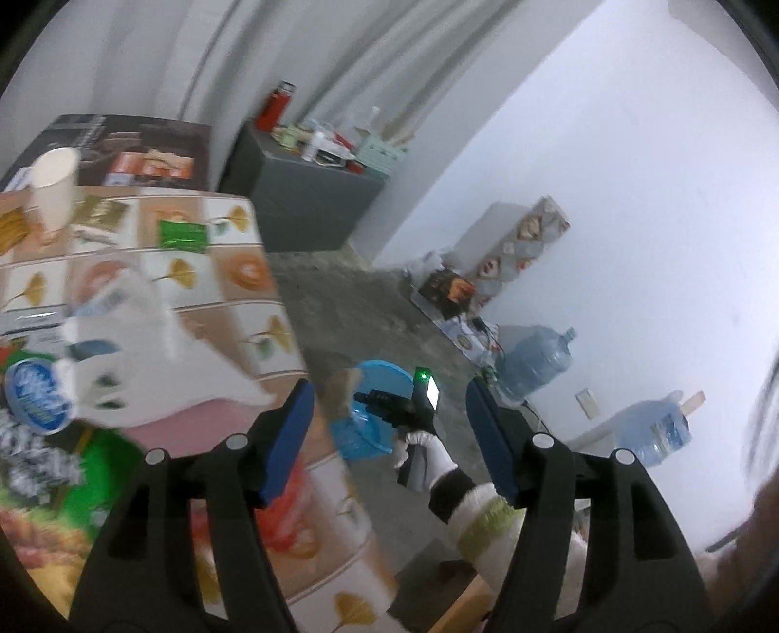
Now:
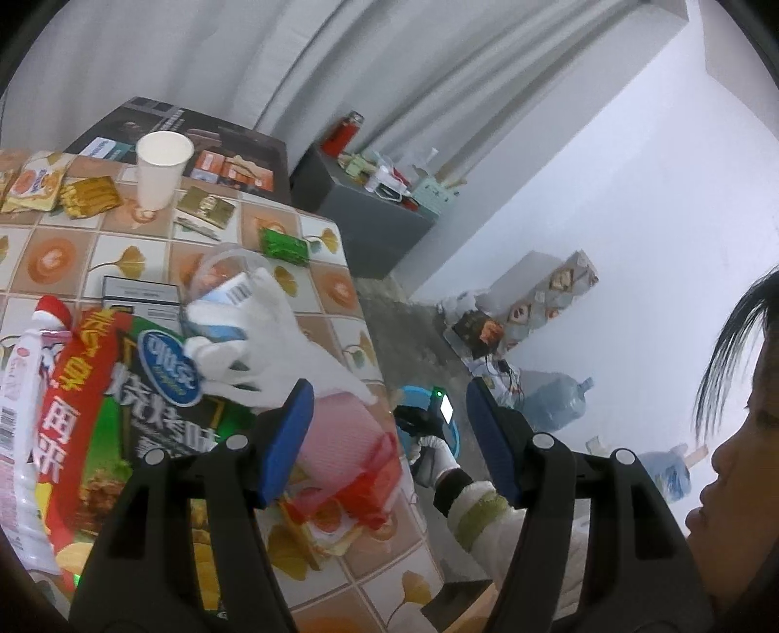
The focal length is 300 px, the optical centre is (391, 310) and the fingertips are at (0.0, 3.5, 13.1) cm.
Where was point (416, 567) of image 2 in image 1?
[352, 586]
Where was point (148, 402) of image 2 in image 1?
[15, 433]
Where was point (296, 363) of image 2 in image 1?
[168, 370]
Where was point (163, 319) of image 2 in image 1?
[52, 343]
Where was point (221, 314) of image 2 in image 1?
[89, 328]
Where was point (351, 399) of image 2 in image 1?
[221, 406]
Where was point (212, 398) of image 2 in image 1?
[78, 421]
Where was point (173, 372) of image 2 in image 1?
[41, 400]
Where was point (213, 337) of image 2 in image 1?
[82, 355]
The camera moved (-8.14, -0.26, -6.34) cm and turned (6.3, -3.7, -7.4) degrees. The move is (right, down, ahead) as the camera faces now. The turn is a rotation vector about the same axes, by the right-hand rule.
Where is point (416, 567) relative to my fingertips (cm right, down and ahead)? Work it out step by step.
Match in image 1: (352, 586)
Lens distortion: too large to triangulate
Depth ≈ 21.7 cm
Right of the camera ≈ 2.5 cm
Down from the camera ≈ 25.9 cm
From the fingertips = (right, down, depth) - fingertips = (2.5, 25.9, 21.7) - (0.0, 3.5, 13.1) = (2.5, 22.4, 8.6) cm
If I closed now, would that point be between the fingertips? no
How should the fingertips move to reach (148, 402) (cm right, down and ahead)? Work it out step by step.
Match in image 1: (15, 433)
Lens distortion: too large to triangulate
Depth ≈ 11.1 cm
Right of the camera ≈ -12.5 cm
Down from the camera ≈ 4.8 cm
From the fingertips = (right, down, depth) - fingertips = (-12.5, 4.8, 11.1) - (0.0, 3.5, 13.1) = (-12.5, 1.3, -2.0) cm
If I closed now, would that point be between the fingertips? no
